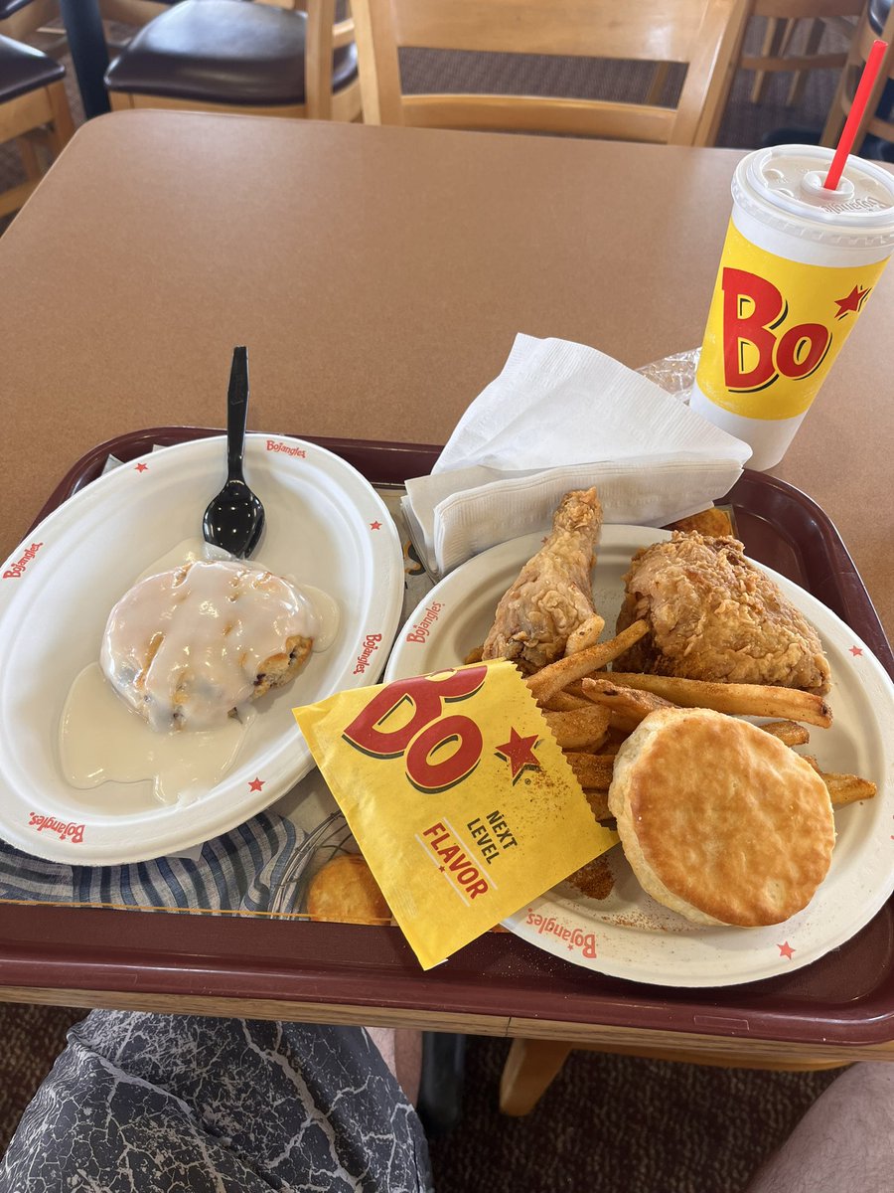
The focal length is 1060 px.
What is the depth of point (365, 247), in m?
0.750
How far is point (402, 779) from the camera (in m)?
0.427
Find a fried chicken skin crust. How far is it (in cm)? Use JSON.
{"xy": [716, 616], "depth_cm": 46.5}
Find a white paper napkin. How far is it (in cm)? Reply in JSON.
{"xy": [564, 452], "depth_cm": 53.2}
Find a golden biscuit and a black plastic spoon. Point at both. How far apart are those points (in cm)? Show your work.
Golden biscuit: at (720, 818), depth ~ 40.7 cm
Black plastic spoon: at (234, 496), depth ~ 56.0 cm
Gap across the image ~ 25.7 cm
Depth gap = 56.0 - 40.7 = 15.3 cm
Total distance = sqrt(gap across the image**2 + depth gap**2) = sqrt(25.7**2 + 15.3**2) = 29.9 cm
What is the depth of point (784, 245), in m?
0.485
